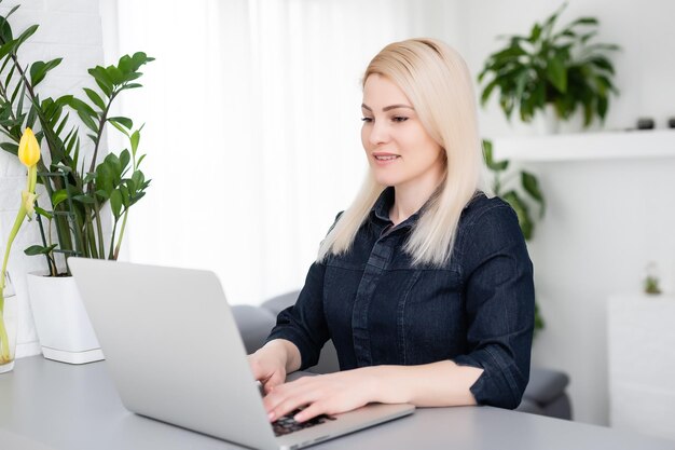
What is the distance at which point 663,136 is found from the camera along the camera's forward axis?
157 inches

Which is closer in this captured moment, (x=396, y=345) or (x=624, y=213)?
(x=396, y=345)

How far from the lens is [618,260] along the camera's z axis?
14.5 ft

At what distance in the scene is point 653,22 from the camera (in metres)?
4.20

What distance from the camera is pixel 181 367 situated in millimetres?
1316

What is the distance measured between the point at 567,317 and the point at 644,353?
2.04 feet

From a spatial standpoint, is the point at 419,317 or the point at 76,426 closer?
the point at 76,426

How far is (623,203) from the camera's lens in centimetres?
439

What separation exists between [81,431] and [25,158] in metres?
0.68

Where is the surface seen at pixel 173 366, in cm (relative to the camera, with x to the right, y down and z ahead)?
(-26, 22, 134)

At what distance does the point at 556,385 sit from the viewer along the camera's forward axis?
386 centimetres

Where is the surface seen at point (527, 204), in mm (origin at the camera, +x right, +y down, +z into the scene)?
(1076, -116, 4770)

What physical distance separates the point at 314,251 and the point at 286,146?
550mm

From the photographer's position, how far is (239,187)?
12.1 ft

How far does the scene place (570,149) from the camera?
4.28 meters

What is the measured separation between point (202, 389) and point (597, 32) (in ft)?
12.1

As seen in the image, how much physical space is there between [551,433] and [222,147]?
100 inches

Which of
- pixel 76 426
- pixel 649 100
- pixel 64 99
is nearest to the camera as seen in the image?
pixel 76 426

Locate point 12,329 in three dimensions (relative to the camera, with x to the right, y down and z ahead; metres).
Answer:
(-0.73, 0.24, 1.90)

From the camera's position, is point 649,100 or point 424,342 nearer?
point 424,342

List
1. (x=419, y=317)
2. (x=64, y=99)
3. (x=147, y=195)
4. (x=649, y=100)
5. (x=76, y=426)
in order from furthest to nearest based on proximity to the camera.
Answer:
1. (x=649, y=100)
2. (x=147, y=195)
3. (x=64, y=99)
4. (x=419, y=317)
5. (x=76, y=426)

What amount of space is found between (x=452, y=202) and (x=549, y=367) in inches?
129

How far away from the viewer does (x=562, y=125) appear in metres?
4.52
